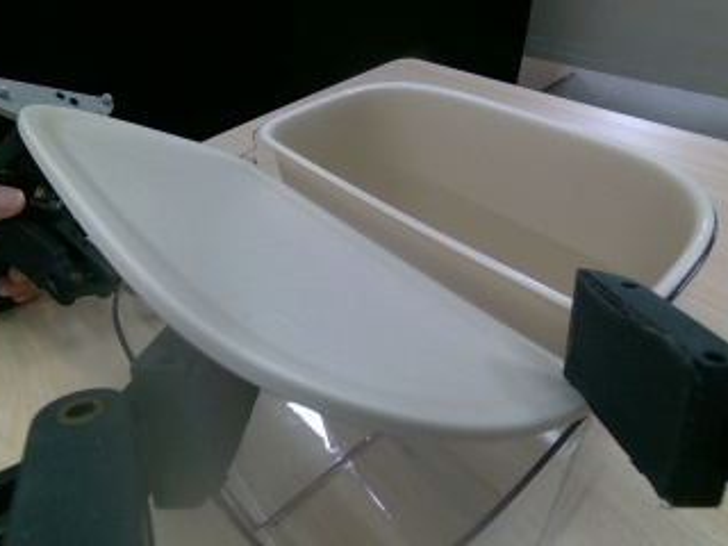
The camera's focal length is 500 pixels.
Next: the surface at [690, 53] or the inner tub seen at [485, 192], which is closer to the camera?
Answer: It looks like the inner tub seen at [485, 192] is nearer.
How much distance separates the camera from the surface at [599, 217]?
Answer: It's 17.5 cm away.
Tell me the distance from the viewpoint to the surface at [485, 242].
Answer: Roughly 22.4 cm from the viewpoint.
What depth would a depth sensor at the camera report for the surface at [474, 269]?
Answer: 13.1 cm.
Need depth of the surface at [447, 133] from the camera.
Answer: Estimated at 21.5 cm.
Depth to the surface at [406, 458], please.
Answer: Around 23.8 cm.
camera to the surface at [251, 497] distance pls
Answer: 23.3 cm.
